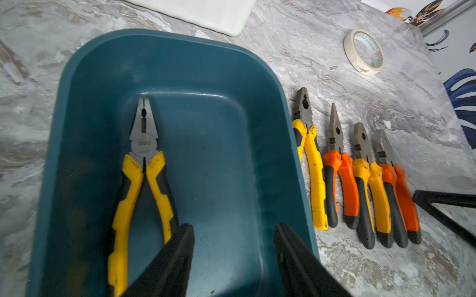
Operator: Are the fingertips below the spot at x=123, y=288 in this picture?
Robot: No.
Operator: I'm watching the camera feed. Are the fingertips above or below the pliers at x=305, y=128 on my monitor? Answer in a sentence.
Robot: In the photo, the fingertips are below the pliers at x=305, y=128.
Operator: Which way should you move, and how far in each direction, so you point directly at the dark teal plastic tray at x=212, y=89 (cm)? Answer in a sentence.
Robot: It needs 3 centimetres to the left and 5 centimetres up.
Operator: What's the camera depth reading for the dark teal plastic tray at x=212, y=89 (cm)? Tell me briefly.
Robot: 19 centimetres.
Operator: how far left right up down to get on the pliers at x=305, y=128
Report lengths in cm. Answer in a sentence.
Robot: Translate 9 centimetres to the right and 0 centimetres up.
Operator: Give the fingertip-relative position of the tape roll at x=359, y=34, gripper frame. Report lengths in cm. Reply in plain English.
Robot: About 26 centimetres to the right, 12 centimetres up and 34 centimetres forward.
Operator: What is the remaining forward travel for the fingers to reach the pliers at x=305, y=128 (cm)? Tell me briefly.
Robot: 14 centimetres from the fingertips.
